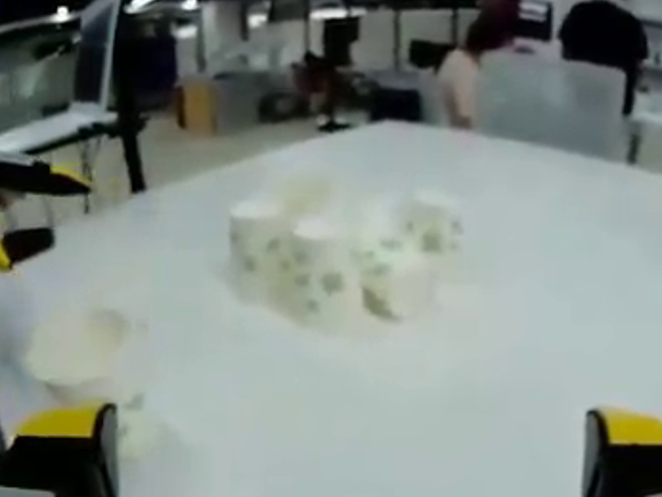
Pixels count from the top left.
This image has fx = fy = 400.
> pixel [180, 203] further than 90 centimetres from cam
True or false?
False.
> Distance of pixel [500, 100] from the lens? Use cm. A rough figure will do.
That's 105 centimetres.
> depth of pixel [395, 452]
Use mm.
Depth: 226 millimetres.
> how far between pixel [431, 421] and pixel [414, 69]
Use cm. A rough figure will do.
Somewhere around 505 centimetres.
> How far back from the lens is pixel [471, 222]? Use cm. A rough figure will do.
It's about 53 centimetres away.
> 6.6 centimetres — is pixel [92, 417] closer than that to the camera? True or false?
False.
